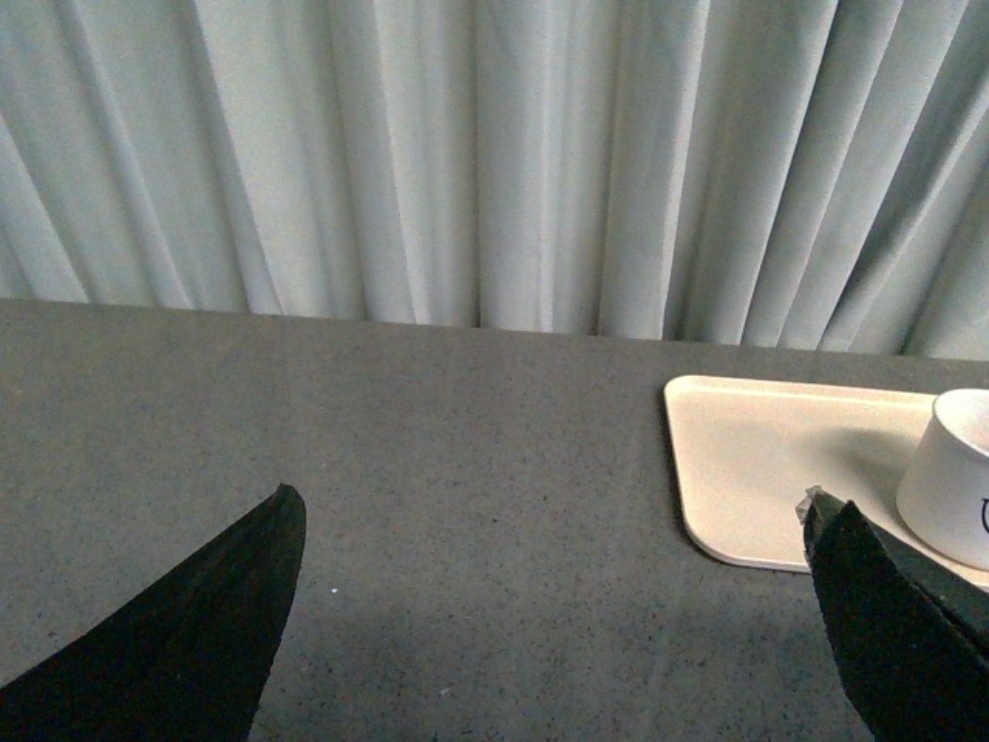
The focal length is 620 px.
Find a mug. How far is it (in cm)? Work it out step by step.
Position in the image: (943, 493)
Edge pixels: (942, 394), (942, 552)
Apparent span = 552 − 394 = 158 px
True span ≈ 10.2 cm
Distance from the camera = focal length × true span ÷ apparent span = 620 × 10.2 ÷ 158 = 40.0 cm
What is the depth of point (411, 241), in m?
0.634
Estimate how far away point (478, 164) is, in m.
0.597
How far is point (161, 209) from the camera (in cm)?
64.9
